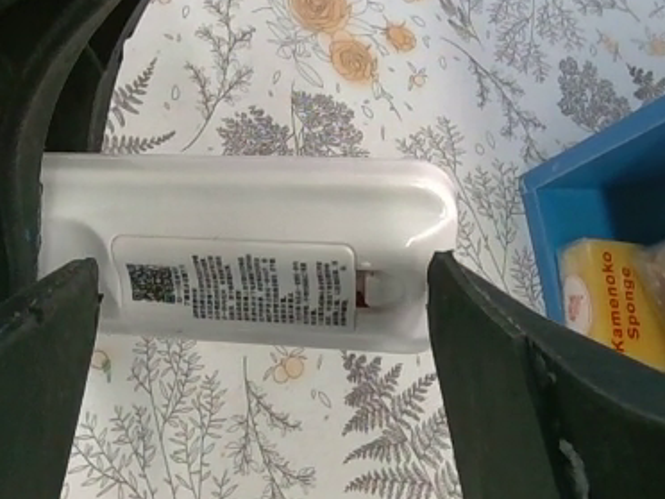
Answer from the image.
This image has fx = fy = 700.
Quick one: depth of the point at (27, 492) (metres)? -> Somewhere near 0.106 m.
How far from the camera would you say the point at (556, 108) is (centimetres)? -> 46.0 cm or so.
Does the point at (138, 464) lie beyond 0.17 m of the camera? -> Yep.
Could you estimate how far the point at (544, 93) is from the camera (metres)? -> About 0.460 m.
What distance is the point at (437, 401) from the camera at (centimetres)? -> The point at (437, 401) sits about 37.6 cm away.
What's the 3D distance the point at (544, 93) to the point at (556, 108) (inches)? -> Around 0.5 in.
